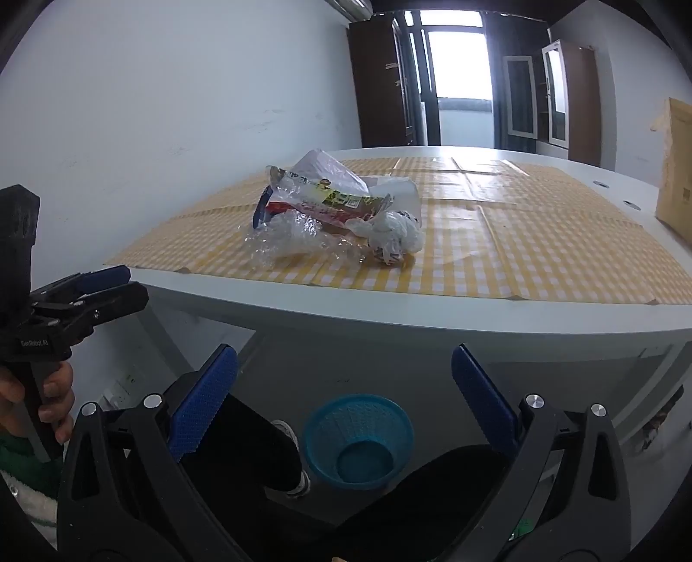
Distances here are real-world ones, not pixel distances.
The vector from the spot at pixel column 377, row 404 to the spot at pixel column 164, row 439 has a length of 66.7 centimeters.
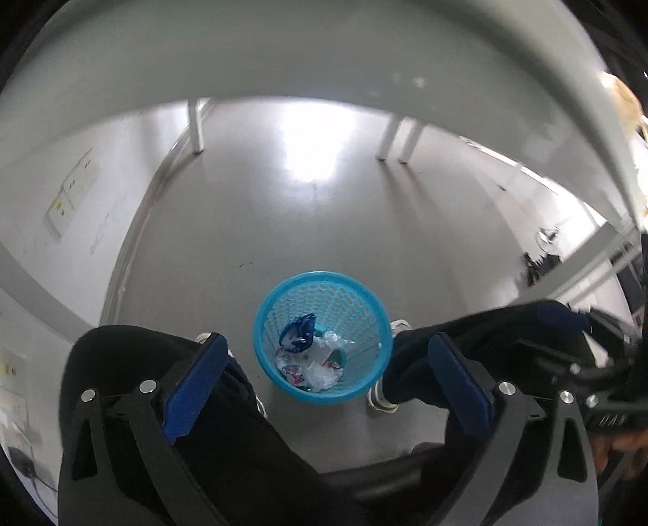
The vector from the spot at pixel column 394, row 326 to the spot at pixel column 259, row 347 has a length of 42.1 centimeters.
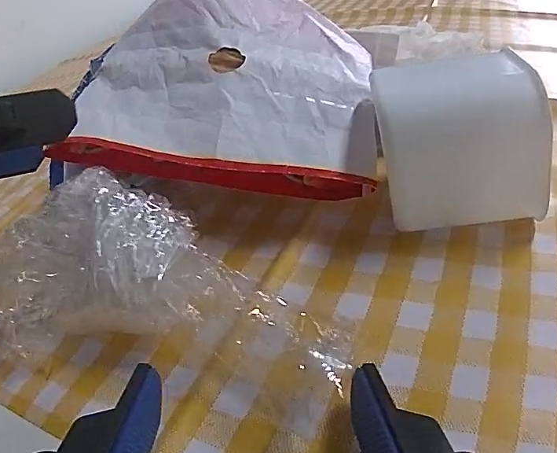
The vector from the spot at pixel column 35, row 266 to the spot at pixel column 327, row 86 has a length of 13.5 centimeters.
